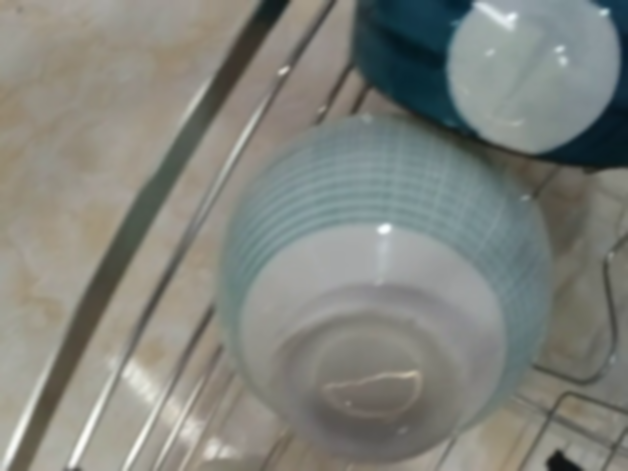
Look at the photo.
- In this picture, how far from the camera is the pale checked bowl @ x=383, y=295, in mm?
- It's roughly 112 mm from the lens.
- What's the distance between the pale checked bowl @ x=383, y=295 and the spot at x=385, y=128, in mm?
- That's roughly 50 mm.
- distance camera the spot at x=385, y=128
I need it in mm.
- 136 mm from the camera.
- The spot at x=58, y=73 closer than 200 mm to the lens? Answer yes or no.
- no
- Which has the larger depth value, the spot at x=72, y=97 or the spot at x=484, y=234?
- The spot at x=72, y=97 is more distant.
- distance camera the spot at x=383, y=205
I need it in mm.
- Estimated at 119 mm.
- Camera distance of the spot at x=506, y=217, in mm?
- Around 122 mm.
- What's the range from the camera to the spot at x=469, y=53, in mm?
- Maybe 115 mm.
